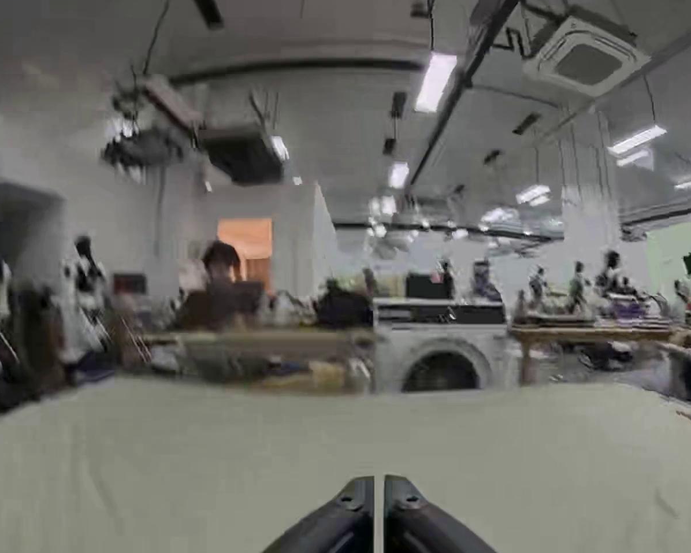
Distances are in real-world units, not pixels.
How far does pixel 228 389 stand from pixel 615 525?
1.096 meters

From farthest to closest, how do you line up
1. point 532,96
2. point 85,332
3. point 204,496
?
point 532,96, point 85,332, point 204,496

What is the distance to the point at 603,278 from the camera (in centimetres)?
343.3

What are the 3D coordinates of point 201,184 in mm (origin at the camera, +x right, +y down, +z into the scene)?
(-2869, -1919, 6134)

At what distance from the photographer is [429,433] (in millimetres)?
647

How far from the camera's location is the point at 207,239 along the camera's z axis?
244.70 inches

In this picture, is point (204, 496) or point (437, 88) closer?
point (204, 496)

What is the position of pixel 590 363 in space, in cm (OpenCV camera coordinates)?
(314.2, 100.7, 333.8)

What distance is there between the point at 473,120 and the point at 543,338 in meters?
7.435

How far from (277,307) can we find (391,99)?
6.660 m

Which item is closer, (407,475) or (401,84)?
(407,475)

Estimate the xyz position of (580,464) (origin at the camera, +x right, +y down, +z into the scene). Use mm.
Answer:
(422, 322, 418)

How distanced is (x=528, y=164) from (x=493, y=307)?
763.7 centimetres

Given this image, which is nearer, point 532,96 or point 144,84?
point 144,84

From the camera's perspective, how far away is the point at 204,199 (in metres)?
6.222

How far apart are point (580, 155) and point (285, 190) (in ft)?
19.993

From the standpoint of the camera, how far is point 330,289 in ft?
4.641

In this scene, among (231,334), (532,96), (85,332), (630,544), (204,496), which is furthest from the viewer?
(532,96)

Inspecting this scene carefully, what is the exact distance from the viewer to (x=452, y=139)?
8.035 metres

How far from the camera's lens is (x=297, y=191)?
6381 mm

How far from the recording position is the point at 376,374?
1303mm

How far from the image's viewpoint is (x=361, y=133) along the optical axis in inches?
311.65

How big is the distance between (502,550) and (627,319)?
6.324 ft
